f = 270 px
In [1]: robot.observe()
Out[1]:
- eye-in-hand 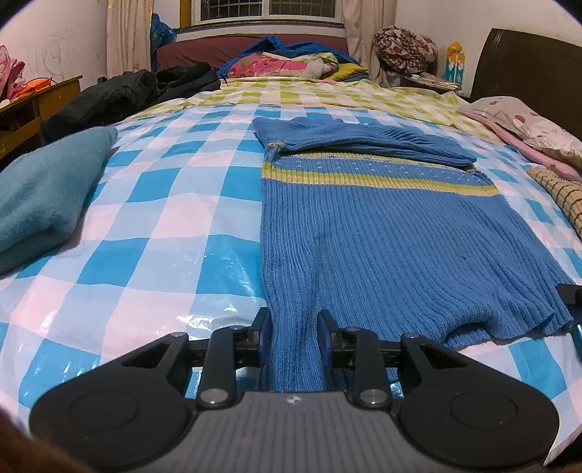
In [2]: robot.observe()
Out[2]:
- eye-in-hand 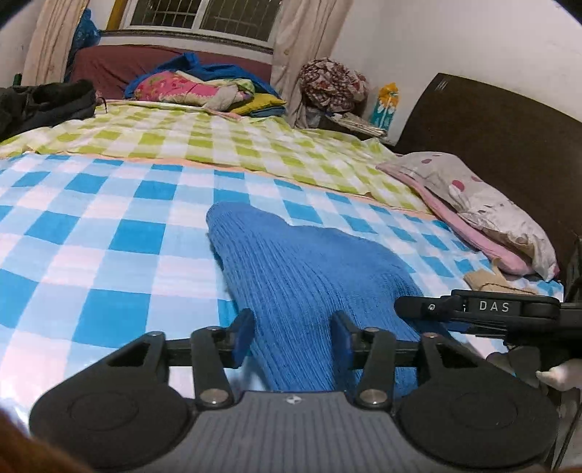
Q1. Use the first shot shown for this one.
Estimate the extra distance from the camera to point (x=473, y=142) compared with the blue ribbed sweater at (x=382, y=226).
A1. 36.5 cm.

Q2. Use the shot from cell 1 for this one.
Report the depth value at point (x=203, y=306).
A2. 16.7 cm.

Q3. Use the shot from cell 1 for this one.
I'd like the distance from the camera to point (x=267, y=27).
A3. 175.3 cm.

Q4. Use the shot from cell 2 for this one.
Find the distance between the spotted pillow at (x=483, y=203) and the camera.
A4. 65.5 cm.

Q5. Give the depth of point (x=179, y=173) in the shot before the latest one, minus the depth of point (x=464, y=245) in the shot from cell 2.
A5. -32.6 cm.

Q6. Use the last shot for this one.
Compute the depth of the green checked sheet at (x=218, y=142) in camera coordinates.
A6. 60.4 cm.

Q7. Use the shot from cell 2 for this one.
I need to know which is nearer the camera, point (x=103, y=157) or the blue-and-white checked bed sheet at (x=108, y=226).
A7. The blue-and-white checked bed sheet at (x=108, y=226).

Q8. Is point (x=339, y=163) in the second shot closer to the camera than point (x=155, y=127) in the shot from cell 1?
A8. No.

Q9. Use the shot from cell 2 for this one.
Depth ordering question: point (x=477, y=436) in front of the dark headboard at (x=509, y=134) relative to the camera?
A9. Yes.

